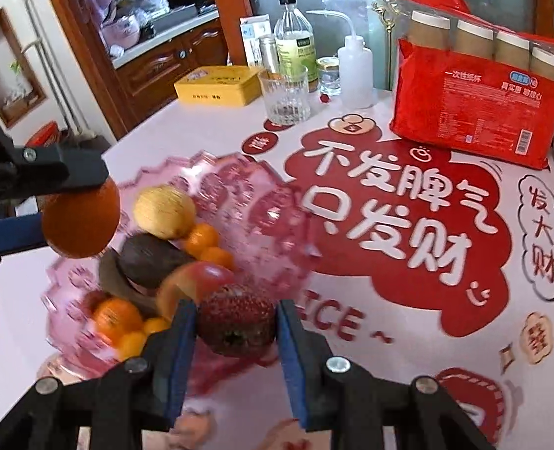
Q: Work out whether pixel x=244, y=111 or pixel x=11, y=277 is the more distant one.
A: Pixel x=244, y=111.
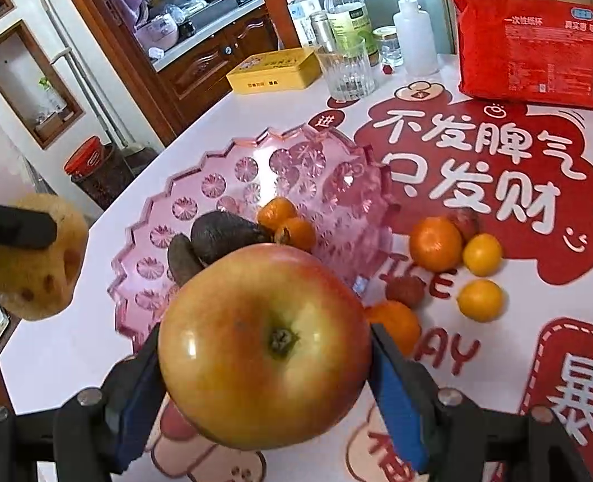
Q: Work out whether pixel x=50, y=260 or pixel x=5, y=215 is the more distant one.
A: Pixel x=50, y=260.
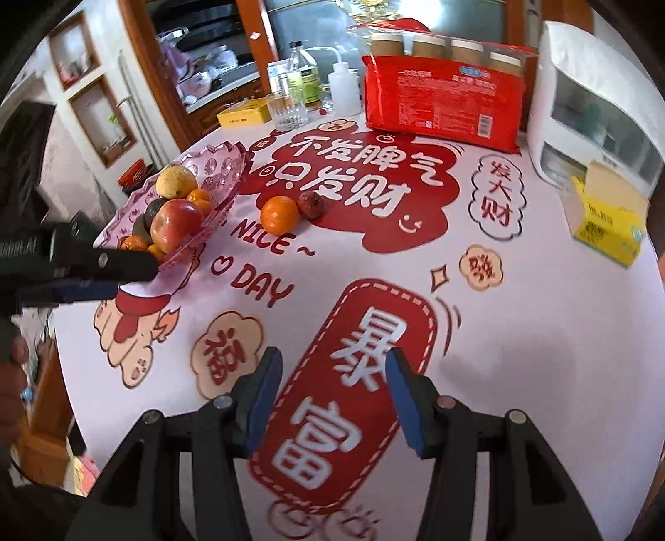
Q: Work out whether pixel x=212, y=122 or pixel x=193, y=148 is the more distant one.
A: Pixel x=212, y=122.
